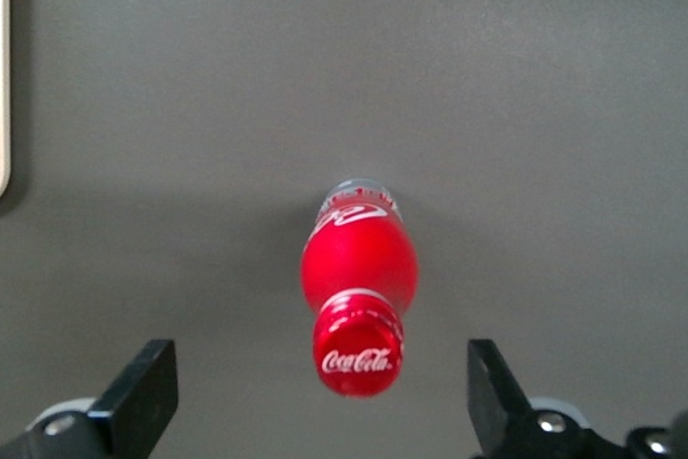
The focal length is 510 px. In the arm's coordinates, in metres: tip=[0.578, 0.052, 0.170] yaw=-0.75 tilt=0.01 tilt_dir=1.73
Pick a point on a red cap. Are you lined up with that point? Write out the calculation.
Red cap: pixel (358, 333)
Spot straight below the gripper: (316, 349)
Error right in the picture ≈ 0.013 m
Error up in the picture ≈ 0.009 m
Picture right, in the arm's axes = (cos(yaw), sin(yaw)) = (cos(-0.75), sin(-0.75)) = (0.732, -0.682)
Picture up, in the arm's axes = (-sin(yaw), cos(yaw)) = (0.682, 0.732)
Move = error right · picture right + error up · picture up = 0.013 · (0.732, -0.682) + 0.009 · (0.682, 0.732) = (0.016, -0.002) m
Target = tip + move = (0.578, 0.052) + (0.016, -0.002) = (0.594, 0.050) m
Distance to move = √(0.016² + (-0.002)²) = 0.016 m
Lined up (within 0.02 m)? 0.016 < 0.02, so yes
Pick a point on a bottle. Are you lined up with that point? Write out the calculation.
Bottle: pixel (358, 260)
Spot straight below the gripper: (316, 349)
Error right in the picture ≈ 0.013 m
Error up in the picture ≈ 0.018 m
Picture right, in the arm's axes = (cos(yaw), sin(yaw)) = (cos(-0.75), sin(-0.75)) = (0.732, -0.682)
Picture up, in the arm's axes = (-sin(yaw), cos(yaw)) = (0.682, 0.732)
Move = error right · picture right + error up · picture up = 0.013 · (0.732, -0.682) + 0.018 · (0.682, 0.732) = (0.022, 0.004) m
Target = tip + move = (0.578, 0.052) + (0.022, 0.004) = (0.600, 0.056) m
Distance to move = √(0.022² + 0.004²) = 0.022 m
Lined up (within 0.02 m)? 0.022 ≥ 0.02, so no
